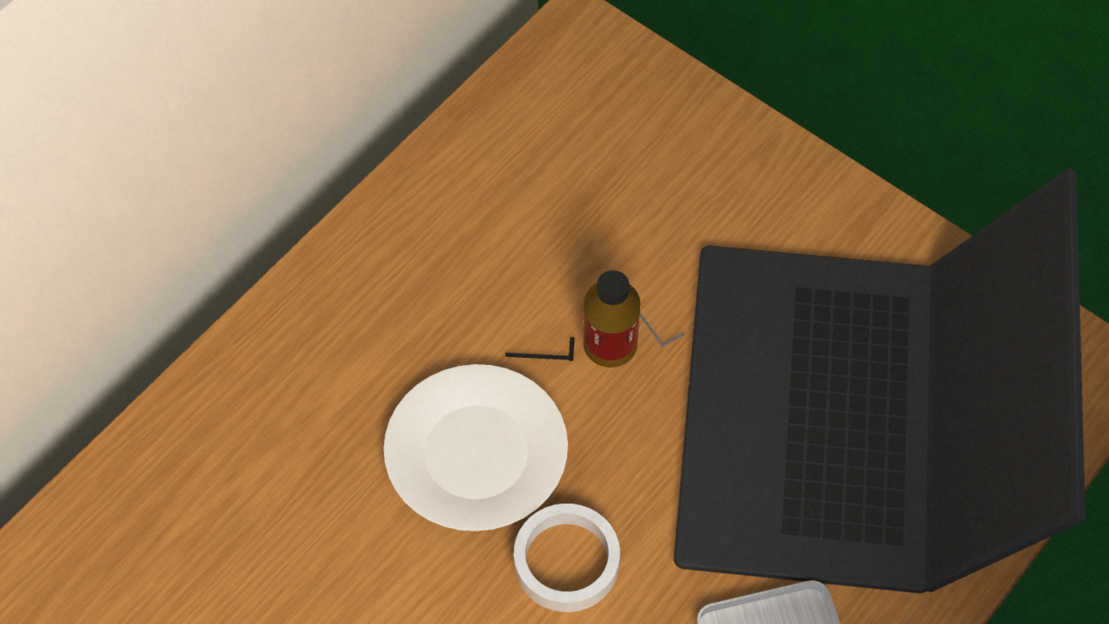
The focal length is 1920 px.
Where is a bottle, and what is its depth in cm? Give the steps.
Location: (611, 320)
Edge pixels: (584, 317), (639, 319)
Apparent span = √((639 - 584)² + (319 - 317)²) = 55 px
Actual span ≈ 5.1 cm
Depth = focal length · actual span / apparent span = 1920 · 5.1 / 55 = 178.0 cm
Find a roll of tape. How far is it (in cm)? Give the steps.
Location: (573, 518)
Edge pixels: (567, 504), (567, 611)
Apparent span = 611 - 504 = 107 px
Actual span ≈ 10.1 cm
Depth = focal length · actual span / apparent span = 1920 · 10.1 / 107 = 181.2 cm
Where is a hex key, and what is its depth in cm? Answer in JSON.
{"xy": [657, 336], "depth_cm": 187.2}
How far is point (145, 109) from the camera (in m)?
1.680
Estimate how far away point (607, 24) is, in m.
2.064
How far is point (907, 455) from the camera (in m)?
1.798
